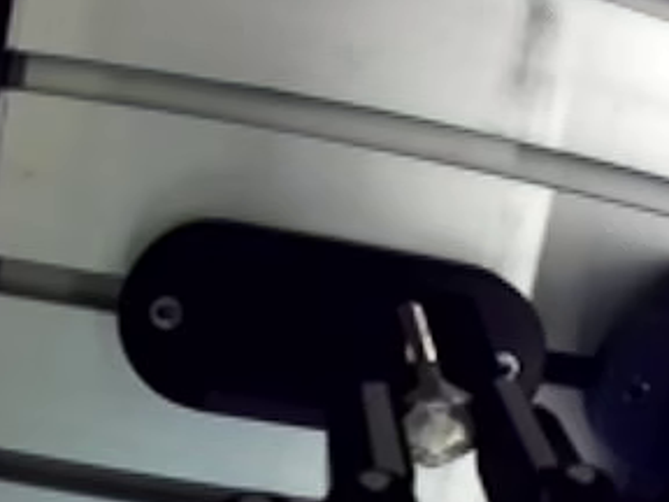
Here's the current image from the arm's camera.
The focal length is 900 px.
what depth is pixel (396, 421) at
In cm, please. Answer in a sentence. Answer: I'd say 15.8 centimetres.
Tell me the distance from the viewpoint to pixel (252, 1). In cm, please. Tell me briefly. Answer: 20.3 centimetres, roughly.
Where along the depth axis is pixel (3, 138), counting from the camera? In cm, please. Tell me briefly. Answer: Roughly 20.2 centimetres from the viewpoint.
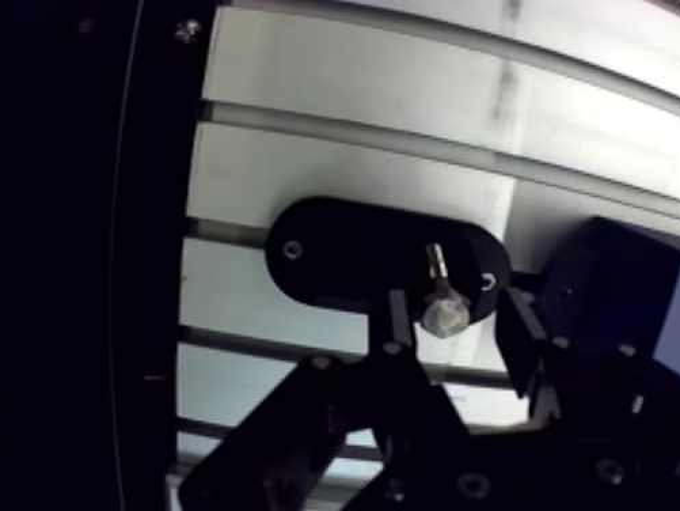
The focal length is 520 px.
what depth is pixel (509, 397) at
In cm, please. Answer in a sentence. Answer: I'd say 24.1 centimetres.
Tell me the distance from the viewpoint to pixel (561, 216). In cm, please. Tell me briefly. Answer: 22.0 centimetres, roughly.
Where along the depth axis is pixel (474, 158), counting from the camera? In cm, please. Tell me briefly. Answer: Roughly 21.6 centimetres from the viewpoint.
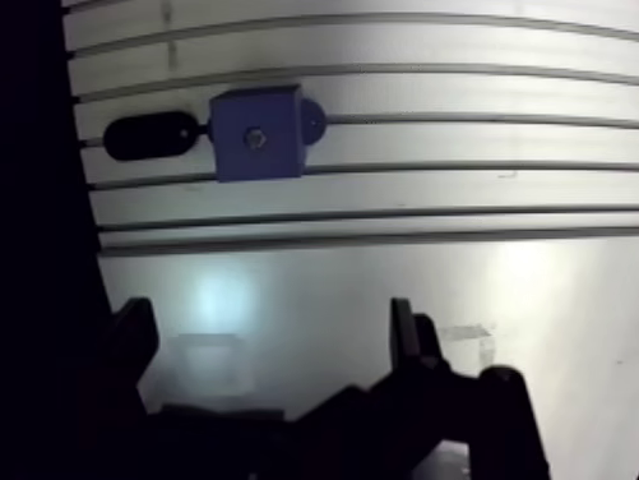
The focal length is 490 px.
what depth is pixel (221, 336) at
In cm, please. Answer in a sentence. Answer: I'd say 56.2 centimetres.
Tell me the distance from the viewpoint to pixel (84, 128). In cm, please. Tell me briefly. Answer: 48.1 centimetres, roughly.
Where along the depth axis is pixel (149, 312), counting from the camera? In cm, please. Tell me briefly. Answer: Roughly 16.8 centimetres from the viewpoint.
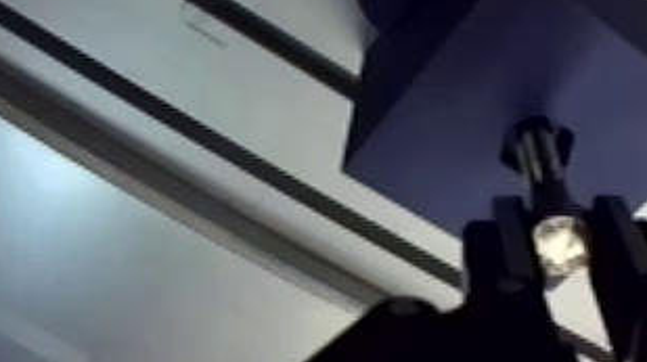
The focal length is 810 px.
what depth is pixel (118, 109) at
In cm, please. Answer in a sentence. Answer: I'd say 29.9 centimetres.
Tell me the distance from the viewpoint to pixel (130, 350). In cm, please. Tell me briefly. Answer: 35.9 centimetres, roughly.
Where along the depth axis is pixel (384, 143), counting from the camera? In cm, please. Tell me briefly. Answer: Roughly 20.7 centimetres from the viewpoint.
